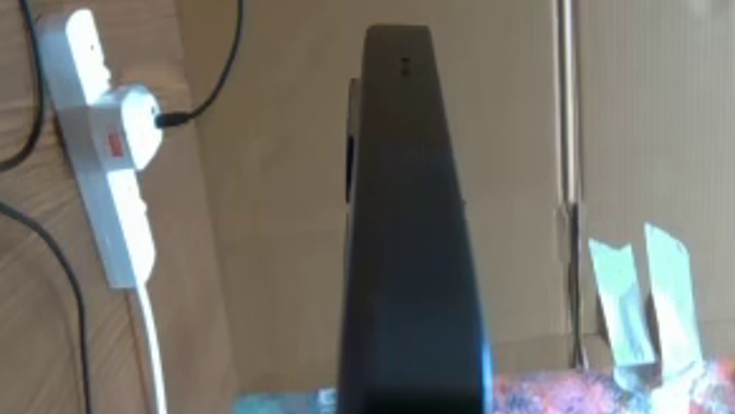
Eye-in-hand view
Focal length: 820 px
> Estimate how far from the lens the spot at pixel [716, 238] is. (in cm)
That's 106.6 centimeters.
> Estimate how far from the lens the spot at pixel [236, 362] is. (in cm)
That's 108.7 centimeters.
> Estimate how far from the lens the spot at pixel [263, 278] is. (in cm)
That's 106.6 centimeters.
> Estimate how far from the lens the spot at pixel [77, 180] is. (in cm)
That's 59.4 centimeters.
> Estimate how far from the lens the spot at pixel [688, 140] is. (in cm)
That's 103.3 centimeters.
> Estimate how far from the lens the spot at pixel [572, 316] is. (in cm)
That's 109.0 centimeters.
